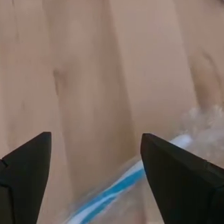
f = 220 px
lateral correction for the wrapped blue-and-white toothbrush @ (126, 187): 20 millimetres to the right
fingertips to the wrapped blue-and-white toothbrush @ (126, 187) along approach axis: 20 millimetres
Image up/down needed from the tool axis for the wrapped blue-and-white toothbrush @ (126, 187): Down
